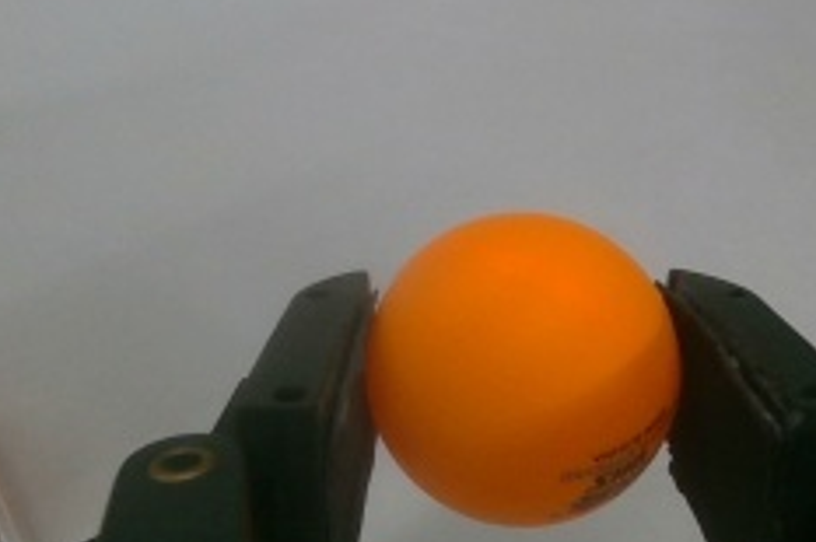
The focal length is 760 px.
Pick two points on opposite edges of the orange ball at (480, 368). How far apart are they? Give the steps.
True size ≈ 3.5 cm
Edges: (369, 368), (677, 368)
Size in pixels = 677 − 369 = 308 px
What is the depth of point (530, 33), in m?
0.296
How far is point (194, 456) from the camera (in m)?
0.070
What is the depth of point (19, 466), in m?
0.175
